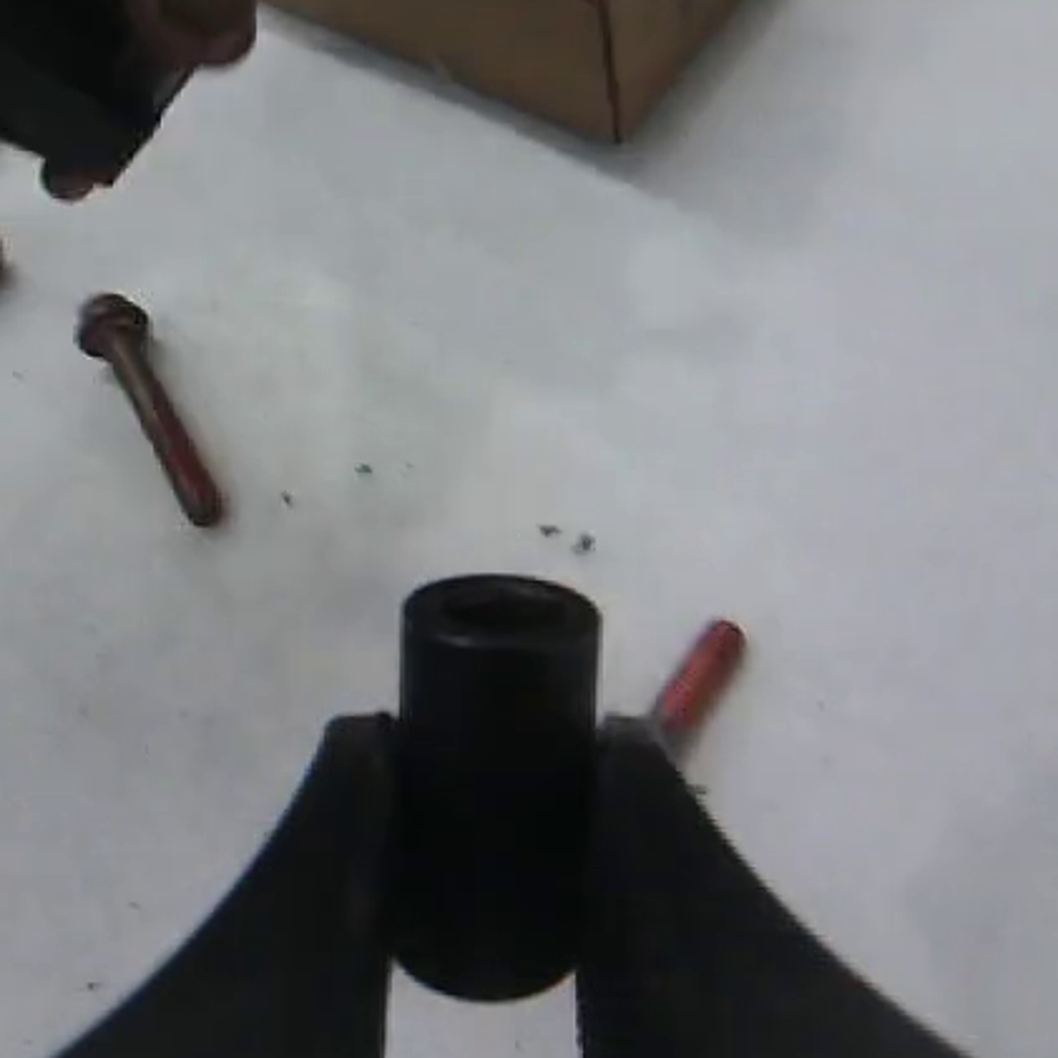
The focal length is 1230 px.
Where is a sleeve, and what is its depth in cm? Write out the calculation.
Pixel: (498, 684)
Opposite edges: (482, 1001), (502, 577)
Span in pixels = sqrt((502 - 482)^2 + (1001 - 577)^2) = 424 px
True span: about 3.8 cm
Distance from the camera = focal length * true span / span in pixels = 1230 * 3.8 / 424 = 11.0 cm
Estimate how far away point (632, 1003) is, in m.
0.084
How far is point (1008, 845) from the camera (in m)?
0.252
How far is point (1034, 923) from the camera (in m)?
0.244
